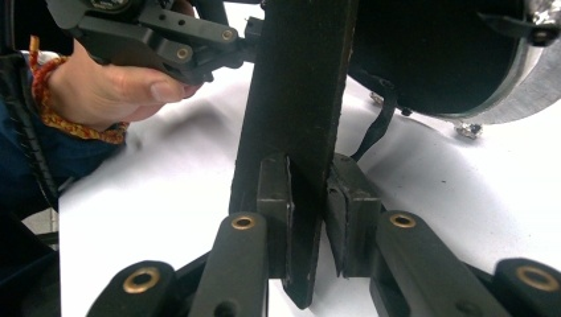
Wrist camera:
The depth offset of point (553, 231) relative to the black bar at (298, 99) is 0.029 m.
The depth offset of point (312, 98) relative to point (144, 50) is -0.052 m.
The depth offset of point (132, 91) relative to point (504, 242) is 0.041 m.
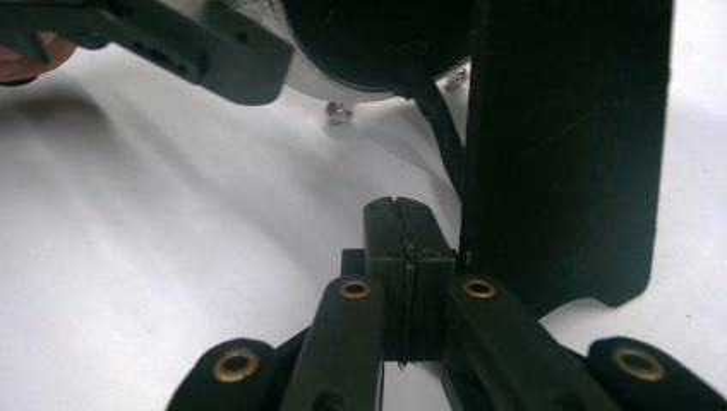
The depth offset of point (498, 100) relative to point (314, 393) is 0.042 m.
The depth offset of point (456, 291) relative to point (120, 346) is -0.046 m.
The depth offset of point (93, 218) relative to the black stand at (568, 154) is 0.043 m.
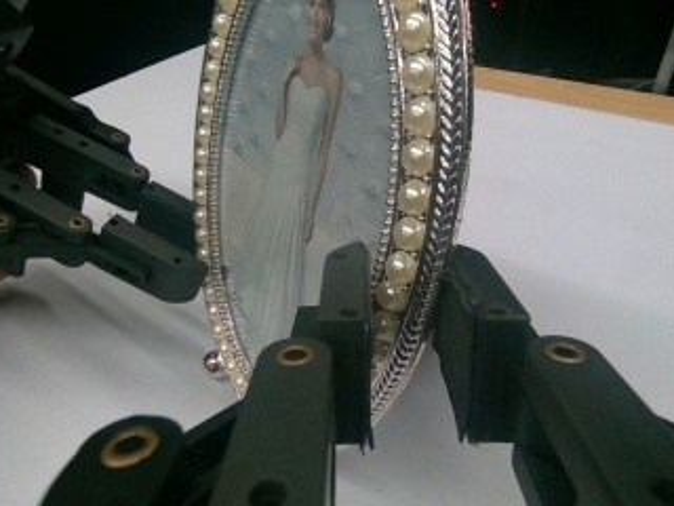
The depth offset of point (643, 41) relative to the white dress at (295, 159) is 1.231 m.
